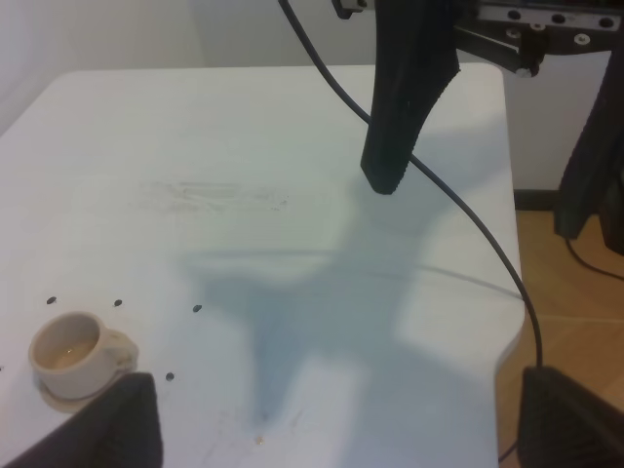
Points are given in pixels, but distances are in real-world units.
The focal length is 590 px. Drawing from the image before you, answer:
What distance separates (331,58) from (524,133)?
0.45 meters

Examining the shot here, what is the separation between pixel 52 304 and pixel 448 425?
321 millimetres

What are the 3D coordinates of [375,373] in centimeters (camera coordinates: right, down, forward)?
(4.5, 9.8, 40.8)

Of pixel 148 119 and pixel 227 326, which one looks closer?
pixel 227 326

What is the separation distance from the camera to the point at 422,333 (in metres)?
0.42

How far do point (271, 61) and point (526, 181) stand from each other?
0.65m

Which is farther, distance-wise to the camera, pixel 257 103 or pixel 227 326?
pixel 257 103

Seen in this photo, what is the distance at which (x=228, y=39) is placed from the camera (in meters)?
1.05

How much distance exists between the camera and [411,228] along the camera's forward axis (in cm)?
49.6

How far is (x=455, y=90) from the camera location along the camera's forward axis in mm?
627

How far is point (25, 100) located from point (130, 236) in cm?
31.7

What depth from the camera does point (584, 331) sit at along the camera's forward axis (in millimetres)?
1223

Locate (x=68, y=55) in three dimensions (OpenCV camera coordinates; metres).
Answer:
(-0.313, -0.228, 0.775)

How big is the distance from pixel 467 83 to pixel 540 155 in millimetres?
728

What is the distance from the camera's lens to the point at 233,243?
0.51 m

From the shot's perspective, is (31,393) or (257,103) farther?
(257,103)

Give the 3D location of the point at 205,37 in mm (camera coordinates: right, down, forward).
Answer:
(-186, -341, 1051)

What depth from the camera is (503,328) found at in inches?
16.58

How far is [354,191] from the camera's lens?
1.754 feet

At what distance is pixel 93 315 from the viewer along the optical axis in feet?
1.40

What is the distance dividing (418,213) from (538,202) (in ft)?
3.29
